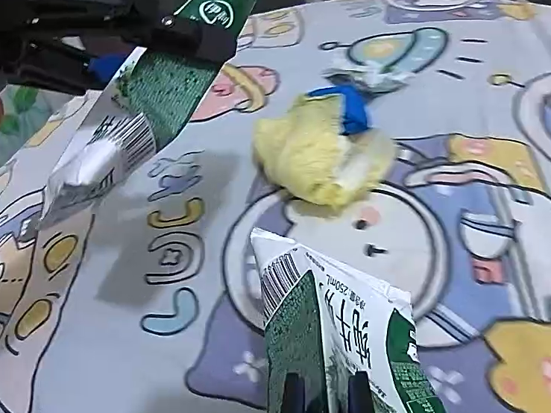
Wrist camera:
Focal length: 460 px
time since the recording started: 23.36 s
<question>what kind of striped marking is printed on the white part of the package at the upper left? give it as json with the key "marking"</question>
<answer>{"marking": "barcode"}</answer>
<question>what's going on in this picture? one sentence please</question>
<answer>two green and white milk packages are by dark grippers over a colorful cartoon-print cloth, with some crumpled yellow, blue and whitish trash lying on it.</answer>
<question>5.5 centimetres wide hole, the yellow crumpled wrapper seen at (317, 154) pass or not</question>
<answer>No.</answer>
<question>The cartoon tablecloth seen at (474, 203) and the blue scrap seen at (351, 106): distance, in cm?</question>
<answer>~12.6 centimetres</answer>
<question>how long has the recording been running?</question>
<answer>it's been running for 23.36 s.</answer>
